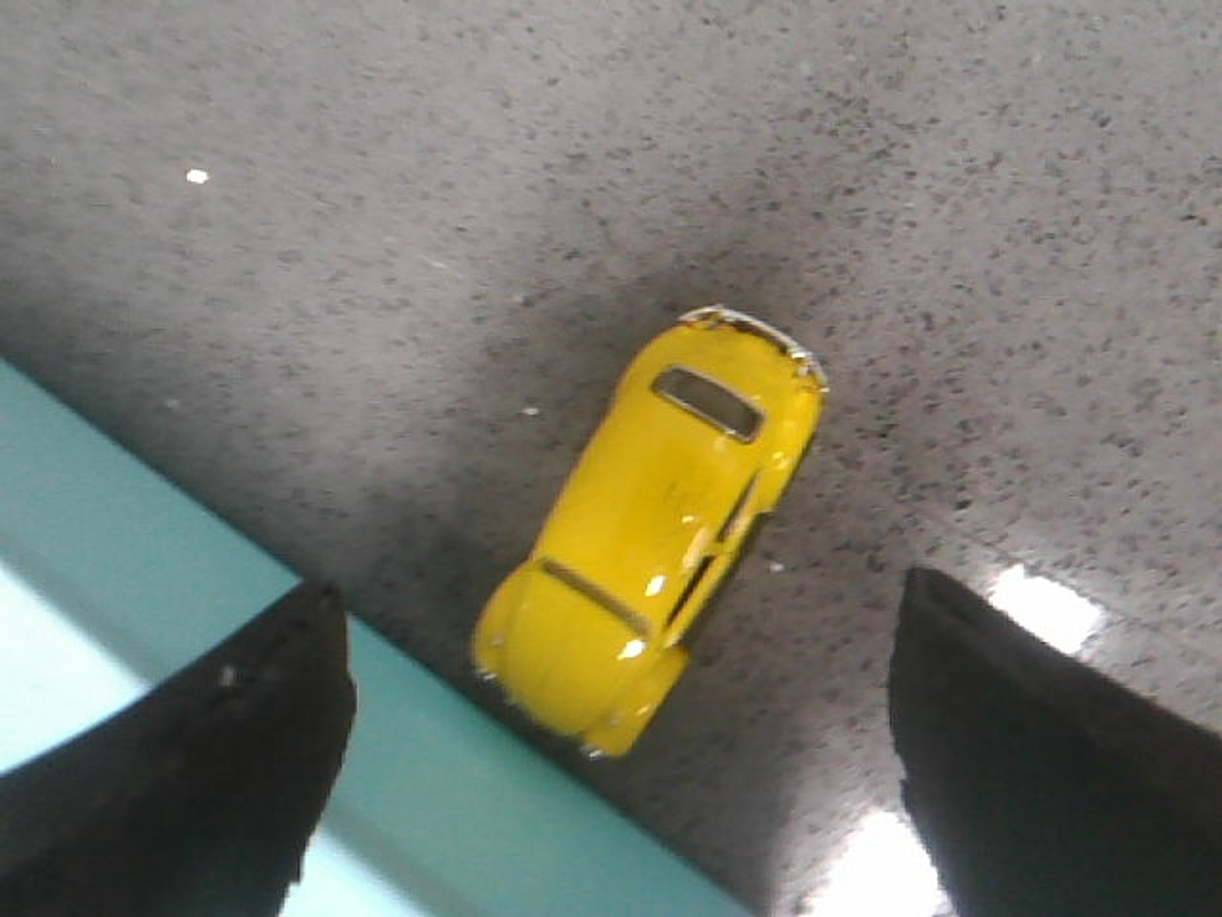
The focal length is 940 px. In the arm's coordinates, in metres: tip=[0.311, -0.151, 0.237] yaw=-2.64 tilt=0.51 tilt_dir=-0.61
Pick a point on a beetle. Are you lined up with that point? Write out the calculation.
Beetle: pixel (650, 526)
Going straight down, the gripper lands at: (698, 612)
Offset right in the image ≈ -0.009 m
Offset up in the image ≈ 0.019 m
Image right, in the arm's axes = (cos(yaw), sin(yaw)) = (cos(-2.64), sin(-2.64)) = (-0.877, -0.481)
Image up, in the arm's axes = (-sin(yaw), cos(yaw)) = (0.481, -0.877)
Move = offset right × image right + offset up × image up = -0.009 × (-0.877, -0.481) + 0.019 × (0.481, -0.877) = (0.017, -0.012) m
Goal = tip + move = (0.311, -0.151) + (0.017, -0.012) = (0.328, -0.163) m
Distance to move = √(0.017² + (-0.012)²) = 0.021 m
Lined up (within 0.02 m)? 0.021 ≥ 0.02, so no
